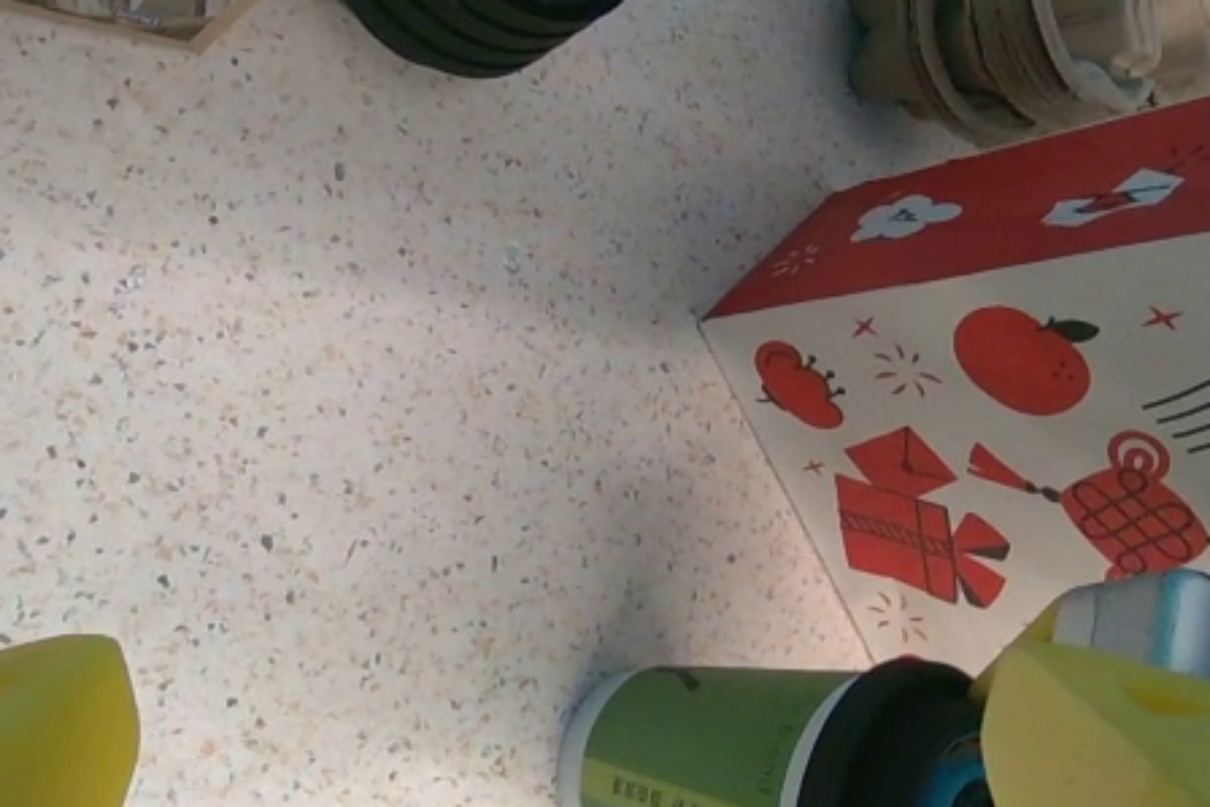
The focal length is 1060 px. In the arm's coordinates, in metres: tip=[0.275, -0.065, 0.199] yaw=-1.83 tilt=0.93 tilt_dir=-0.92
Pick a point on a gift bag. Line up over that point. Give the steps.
Gift bag: pixel (1084, 363)
Where the gripper would land: (33, 590)
Gap right in the picture ≈ 0.238 m
Gap up in the picture ≈ 0.061 m
Picture right, in the arm's axes = (cos(yaw), sin(yaw)) = (cos(-1.83), sin(-1.83)) = (-0.256, -0.967)
Picture up, in the arm's axes = (-sin(yaw), cos(yaw)) = (0.967, -0.256)
Move = gap right × picture right + gap up × picture up = 0.238 × (-0.256, -0.967) + 0.061 × (0.967, -0.256) = (-0.002, -0.246) m
Target = tip + move = (0.275, -0.065) + (-0.002, -0.246) = (0.273, -0.311) m
Length of the move = √((-0.002)² + (-0.246)²) = 0.246 m
Lined up already (within 0.02 m)? 0.246 ≥ 0.02, so no
